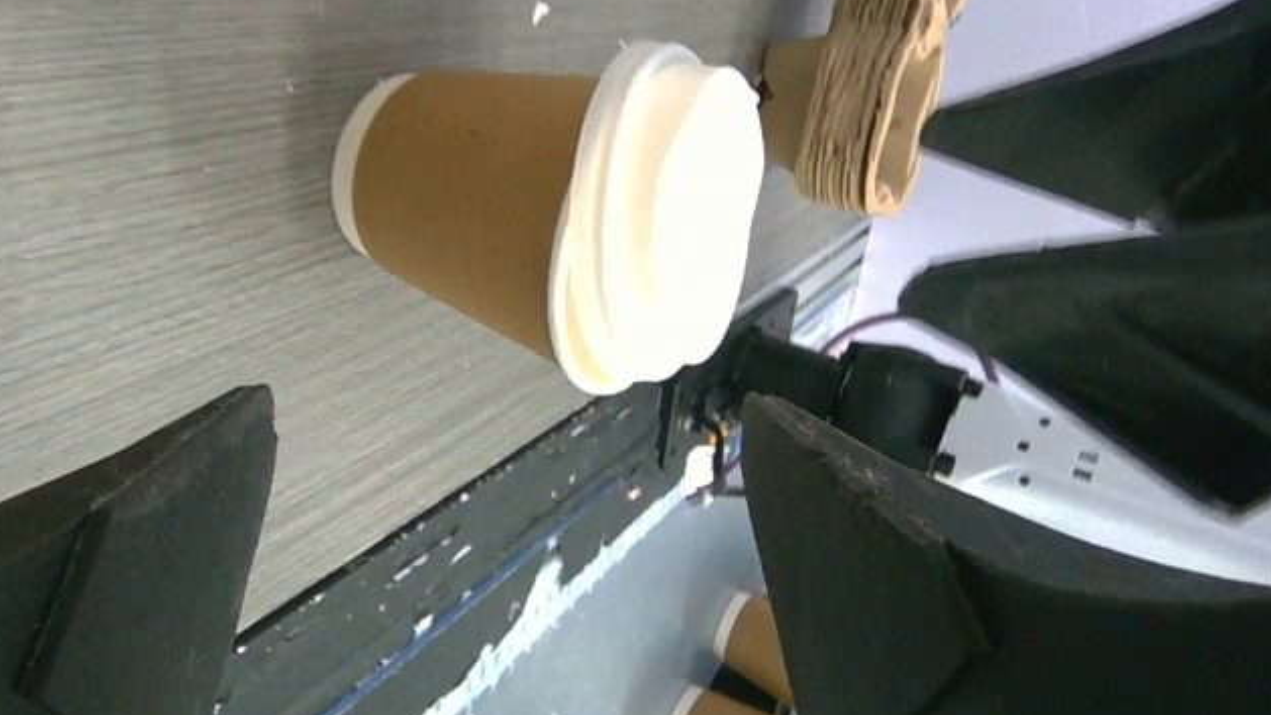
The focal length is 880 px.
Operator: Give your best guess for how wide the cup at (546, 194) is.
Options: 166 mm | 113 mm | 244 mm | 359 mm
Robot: 113 mm
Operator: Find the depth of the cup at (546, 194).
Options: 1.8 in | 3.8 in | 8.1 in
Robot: 8.1 in
